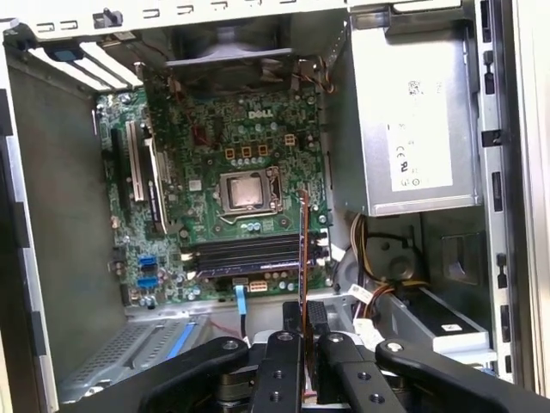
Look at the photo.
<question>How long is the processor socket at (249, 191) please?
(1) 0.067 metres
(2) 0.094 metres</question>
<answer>(1)</answer>
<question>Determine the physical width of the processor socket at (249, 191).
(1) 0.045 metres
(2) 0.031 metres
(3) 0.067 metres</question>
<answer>(1)</answer>
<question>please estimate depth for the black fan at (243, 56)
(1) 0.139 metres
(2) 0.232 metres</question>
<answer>(2)</answer>
